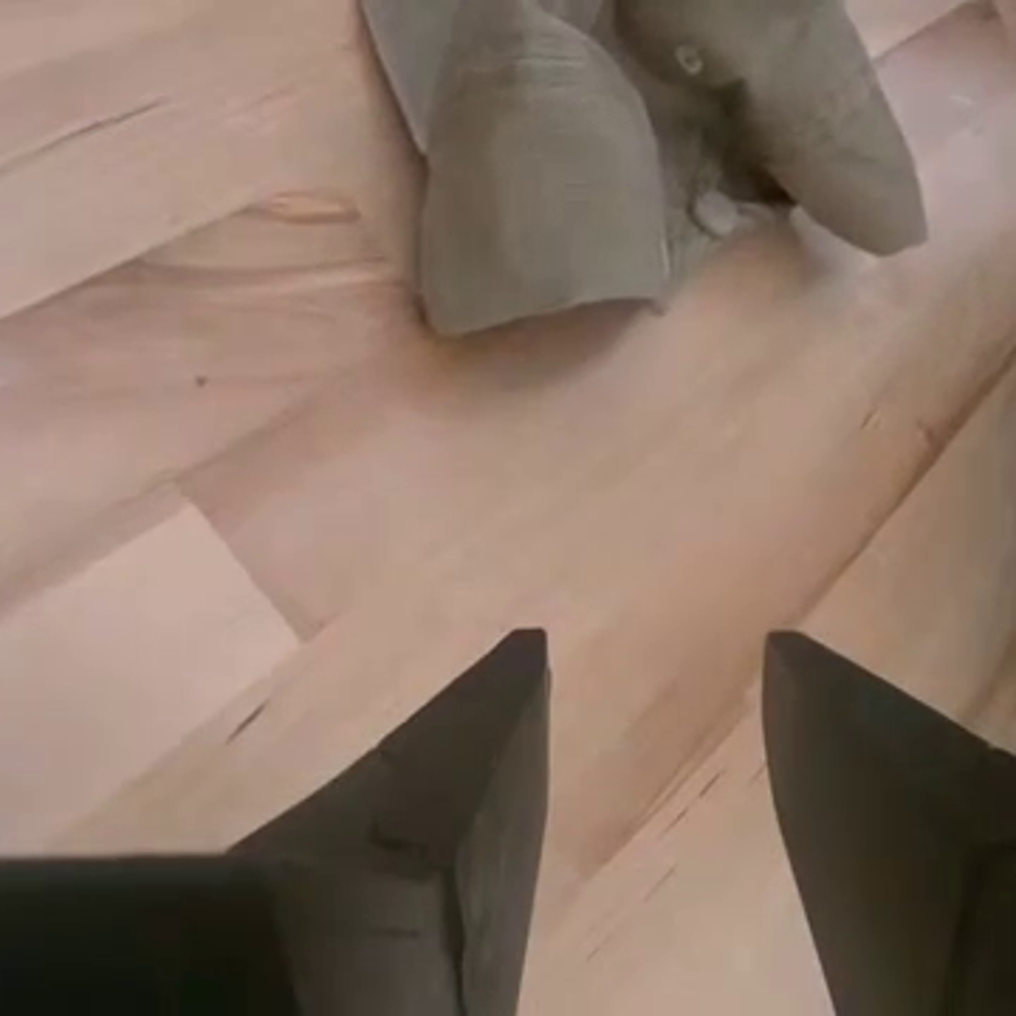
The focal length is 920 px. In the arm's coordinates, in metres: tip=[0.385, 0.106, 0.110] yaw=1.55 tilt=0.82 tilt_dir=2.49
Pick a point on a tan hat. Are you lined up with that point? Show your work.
Tan hat: pixel (622, 122)
Going straight down, the gripper lands at: (341, 716)
Error right in the image ≈ 0.040 m
Error up in the image ≈ 0.139 m
Image right, in the arm's axes = (cos(yaw), sin(yaw)) = (cos(1.55), sin(1.55)) = (0.021, 1.000)
Image up, in the arm's axes = (-sin(yaw), cos(yaw)) = (-1.000, 0.021)
Move = error right × image right + error up × image up = 0.040 × (0.021, 1.000) + 0.139 × (-1.000, 0.021) = (-0.138, 0.043) m
New position = tip + move = (0.385, 0.106) + (-0.138, 0.043) = (0.247, 0.149) m
Distance to move = √((-0.138)² + 0.043²) = 0.145 m
Lined up (within 0.02 m)? 0.145 ≥ 0.02, so no
